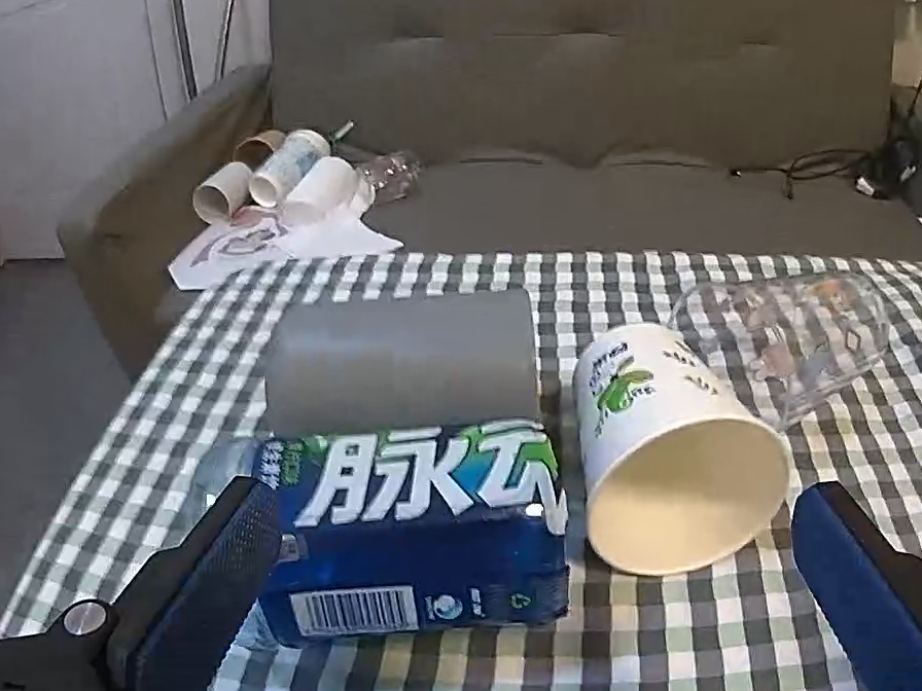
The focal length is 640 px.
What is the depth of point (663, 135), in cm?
106.8
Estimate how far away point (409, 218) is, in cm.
91.5
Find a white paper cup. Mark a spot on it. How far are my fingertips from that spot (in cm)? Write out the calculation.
Where the fingertips would meet: at (534, 471), depth ~ 13.1 cm
White paper cup: at (687, 472), depth ~ 22.3 cm
Ahead = object depth - fingertip depth = 22.3 - 13.1 = 9.2 cm
Right of the fingertips ~ 5.6 cm
Down from the fingertips ~ 2.6 cm
Total distance = sqrt(ahead**2 + right**2 + down**2) = sqrt(9.2**2 + 5.6**2 + 2.6**2) = 11.1 cm
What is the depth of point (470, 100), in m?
1.07
